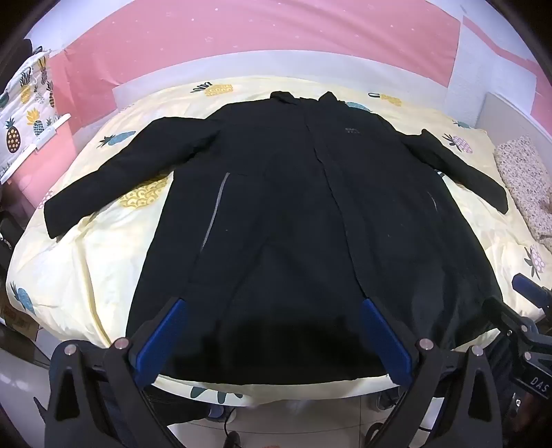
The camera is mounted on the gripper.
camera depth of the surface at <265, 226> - 0.249 metres
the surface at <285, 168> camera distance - 0.319 metres
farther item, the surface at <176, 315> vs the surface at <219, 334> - the surface at <219, 334>
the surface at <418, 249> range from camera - 0.223 metres
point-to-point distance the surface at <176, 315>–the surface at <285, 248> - 0.145 metres
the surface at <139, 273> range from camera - 0.234 metres
